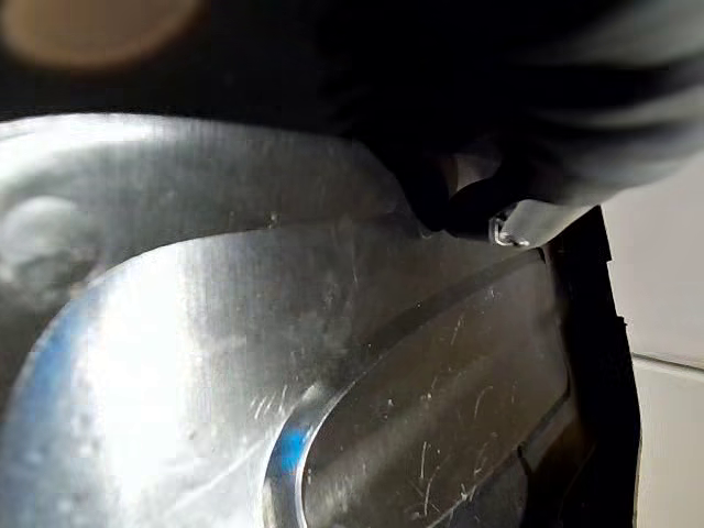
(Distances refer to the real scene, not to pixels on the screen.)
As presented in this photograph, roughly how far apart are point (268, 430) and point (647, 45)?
0.088 meters

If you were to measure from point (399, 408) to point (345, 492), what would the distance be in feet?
0.083

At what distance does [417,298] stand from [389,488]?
0.053 metres

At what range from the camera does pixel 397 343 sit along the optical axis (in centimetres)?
9.7

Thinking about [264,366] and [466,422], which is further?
[466,422]

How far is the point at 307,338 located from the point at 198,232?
33mm

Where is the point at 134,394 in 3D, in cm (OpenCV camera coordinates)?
(-3.8, 2.0, 5.6)

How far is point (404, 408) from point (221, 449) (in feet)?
0.169

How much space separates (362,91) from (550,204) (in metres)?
0.049

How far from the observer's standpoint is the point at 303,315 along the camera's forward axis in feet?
0.255

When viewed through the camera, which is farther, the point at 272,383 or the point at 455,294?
the point at 455,294

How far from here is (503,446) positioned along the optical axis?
13.7cm

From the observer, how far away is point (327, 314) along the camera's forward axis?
0.082 meters

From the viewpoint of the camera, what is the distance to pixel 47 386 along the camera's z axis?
0.168 ft

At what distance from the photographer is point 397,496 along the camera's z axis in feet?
0.311

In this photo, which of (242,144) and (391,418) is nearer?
(242,144)

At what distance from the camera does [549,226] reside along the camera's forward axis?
0.079 m

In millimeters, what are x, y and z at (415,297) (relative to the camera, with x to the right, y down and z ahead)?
(17, 7, 101)

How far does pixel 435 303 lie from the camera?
0.352 ft

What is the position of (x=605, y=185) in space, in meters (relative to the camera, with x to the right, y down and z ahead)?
(0.045, -0.016, 0.061)

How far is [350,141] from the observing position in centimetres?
8.7
